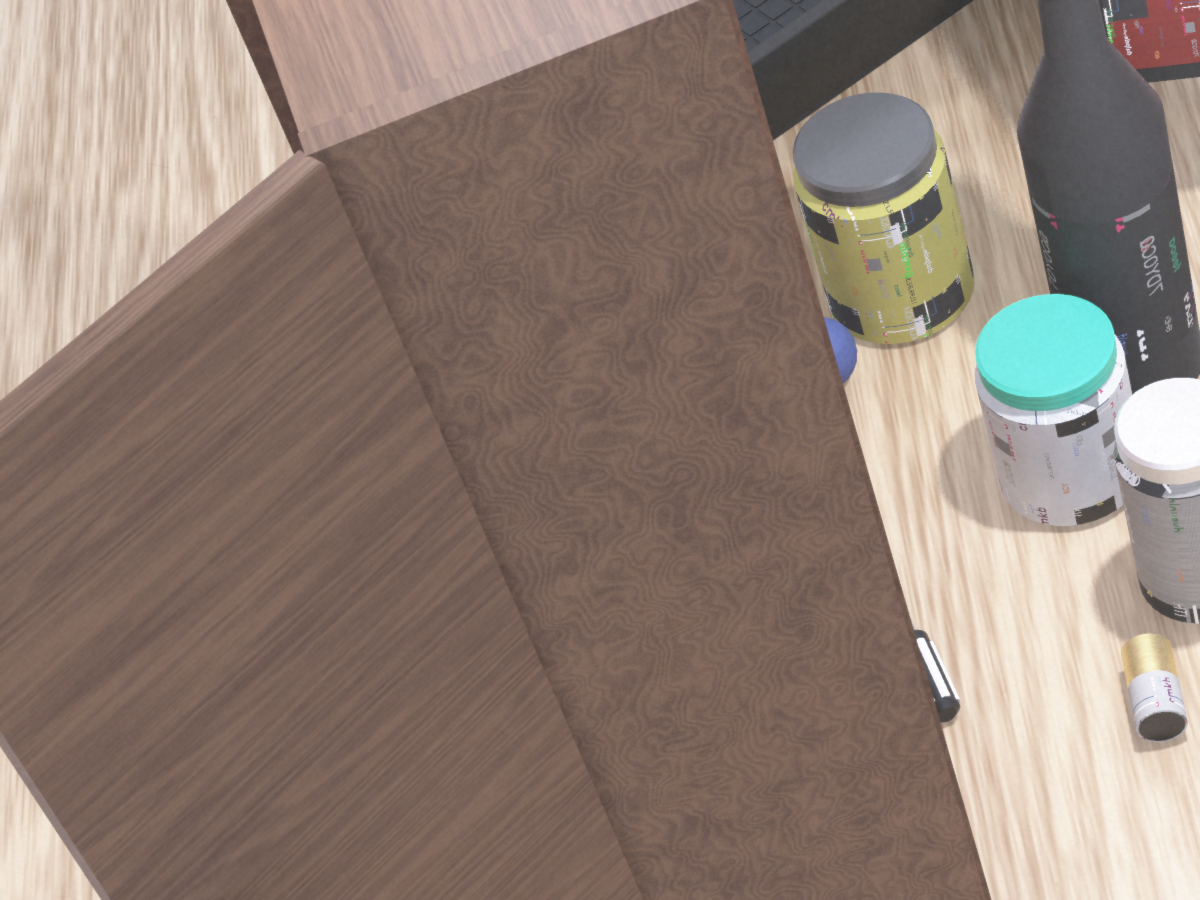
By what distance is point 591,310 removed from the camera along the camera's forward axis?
3.876 ft

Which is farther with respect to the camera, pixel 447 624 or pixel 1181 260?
pixel 1181 260

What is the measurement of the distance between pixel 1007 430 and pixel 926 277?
0.518 ft

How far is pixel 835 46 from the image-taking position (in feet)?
6.043

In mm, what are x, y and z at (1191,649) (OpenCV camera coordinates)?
(304, 103, 1619)

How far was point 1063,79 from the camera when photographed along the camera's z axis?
1583 millimetres

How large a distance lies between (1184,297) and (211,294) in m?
0.759

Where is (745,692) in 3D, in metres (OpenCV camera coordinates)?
(0.063, 0.105, 1.357)

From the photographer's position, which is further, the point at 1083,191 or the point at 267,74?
the point at 1083,191

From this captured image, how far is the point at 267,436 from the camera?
44.44 inches

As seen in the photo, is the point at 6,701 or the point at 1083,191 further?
the point at 1083,191

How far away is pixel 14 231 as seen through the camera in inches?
81.94

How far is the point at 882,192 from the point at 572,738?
0.497 meters

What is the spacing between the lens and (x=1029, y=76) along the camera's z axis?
1.934 m

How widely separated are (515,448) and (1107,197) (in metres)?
0.507

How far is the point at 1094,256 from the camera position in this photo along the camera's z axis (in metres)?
1.645

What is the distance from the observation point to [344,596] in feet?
3.920
